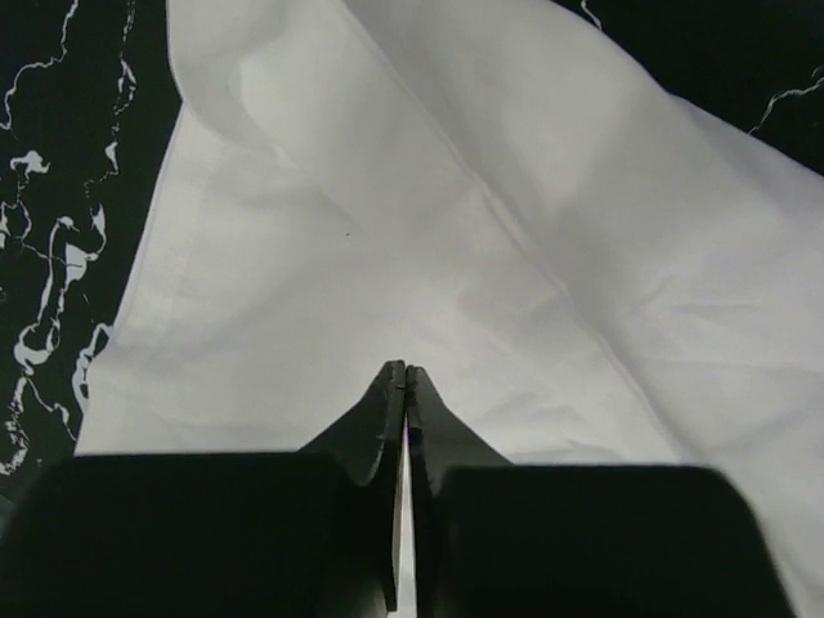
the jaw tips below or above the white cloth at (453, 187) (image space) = Below.
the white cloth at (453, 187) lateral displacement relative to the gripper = Right: 1.6 cm.
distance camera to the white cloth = 18.1 cm.
